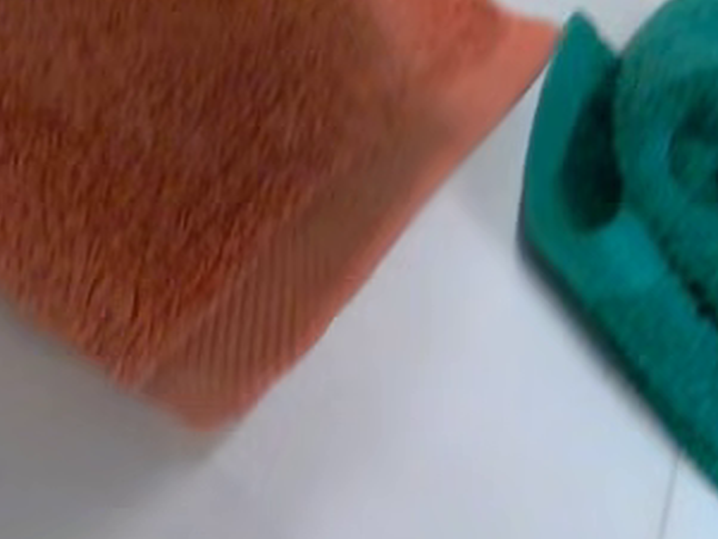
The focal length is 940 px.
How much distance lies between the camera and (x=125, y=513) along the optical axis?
5.89 inches

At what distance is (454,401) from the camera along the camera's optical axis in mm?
210

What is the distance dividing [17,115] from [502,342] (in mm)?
123

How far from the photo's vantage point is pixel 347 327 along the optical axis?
0.20 m

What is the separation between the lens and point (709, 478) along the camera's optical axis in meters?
0.25

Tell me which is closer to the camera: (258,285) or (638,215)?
(258,285)

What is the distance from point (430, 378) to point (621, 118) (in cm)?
8.7

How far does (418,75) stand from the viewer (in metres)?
0.25

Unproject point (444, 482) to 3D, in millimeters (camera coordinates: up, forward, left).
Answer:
(-42, 197, -16)

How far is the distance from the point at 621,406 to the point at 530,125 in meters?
0.09

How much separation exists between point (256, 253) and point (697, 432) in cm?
12.1

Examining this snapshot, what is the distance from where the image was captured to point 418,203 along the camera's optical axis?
0.23 meters

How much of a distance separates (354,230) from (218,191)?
0.03 metres

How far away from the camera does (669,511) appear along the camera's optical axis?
0.24 metres

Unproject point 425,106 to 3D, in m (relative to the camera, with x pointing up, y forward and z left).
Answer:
(0.043, 0.249, -0.017)

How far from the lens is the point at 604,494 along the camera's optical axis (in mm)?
228

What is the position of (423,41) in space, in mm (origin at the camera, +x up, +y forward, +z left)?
(64, 262, -18)

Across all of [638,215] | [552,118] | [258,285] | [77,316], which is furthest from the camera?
[552,118]

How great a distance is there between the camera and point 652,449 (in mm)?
247

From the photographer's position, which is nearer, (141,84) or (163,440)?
(163,440)

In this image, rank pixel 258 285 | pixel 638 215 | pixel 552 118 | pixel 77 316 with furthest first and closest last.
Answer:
pixel 552 118, pixel 638 215, pixel 258 285, pixel 77 316

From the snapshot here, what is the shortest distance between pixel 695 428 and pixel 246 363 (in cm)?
12.1

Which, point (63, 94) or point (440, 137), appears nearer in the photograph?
point (63, 94)
